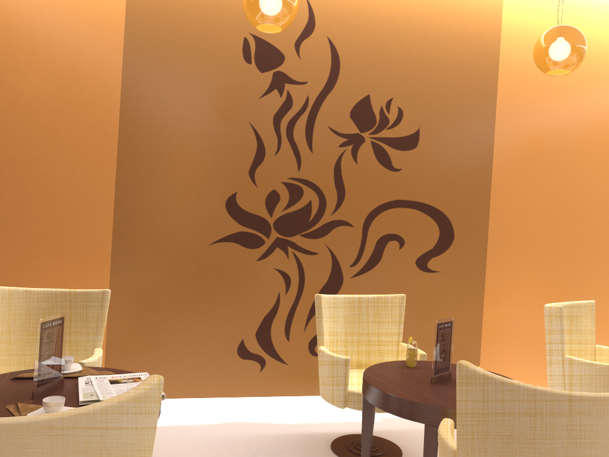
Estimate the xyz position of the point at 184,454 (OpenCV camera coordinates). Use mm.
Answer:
(-749, 1408, 3281)

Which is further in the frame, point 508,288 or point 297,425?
point 508,288

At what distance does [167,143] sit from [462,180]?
2.47 m

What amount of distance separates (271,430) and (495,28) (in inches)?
149

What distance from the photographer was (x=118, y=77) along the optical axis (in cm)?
385

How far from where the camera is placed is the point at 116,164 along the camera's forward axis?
152 inches

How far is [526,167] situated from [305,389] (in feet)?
8.92

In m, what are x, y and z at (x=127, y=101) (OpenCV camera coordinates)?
(-1.30, -0.93, 3.87)

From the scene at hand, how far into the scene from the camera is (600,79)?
15.9 feet

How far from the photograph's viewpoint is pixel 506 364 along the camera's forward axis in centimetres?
468

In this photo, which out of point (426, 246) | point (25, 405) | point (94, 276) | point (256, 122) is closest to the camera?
point (25, 405)

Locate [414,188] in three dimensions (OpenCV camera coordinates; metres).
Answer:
(0.92, -0.34, 4.43)

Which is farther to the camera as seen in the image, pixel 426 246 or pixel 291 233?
pixel 426 246

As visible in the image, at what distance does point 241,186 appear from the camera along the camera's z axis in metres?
4.08

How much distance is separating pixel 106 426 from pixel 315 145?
10.4ft

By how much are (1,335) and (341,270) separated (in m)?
2.42

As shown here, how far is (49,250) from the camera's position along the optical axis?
3.76 m

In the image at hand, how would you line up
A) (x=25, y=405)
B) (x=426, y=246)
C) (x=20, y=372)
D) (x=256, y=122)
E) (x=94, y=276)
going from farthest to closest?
1. (x=426, y=246)
2. (x=256, y=122)
3. (x=94, y=276)
4. (x=20, y=372)
5. (x=25, y=405)

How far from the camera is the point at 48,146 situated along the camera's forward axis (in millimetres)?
3748

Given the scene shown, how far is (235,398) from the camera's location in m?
4.22

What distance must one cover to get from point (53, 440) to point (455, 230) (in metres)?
3.81

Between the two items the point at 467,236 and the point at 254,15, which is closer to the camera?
the point at 254,15

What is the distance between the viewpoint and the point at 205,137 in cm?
401
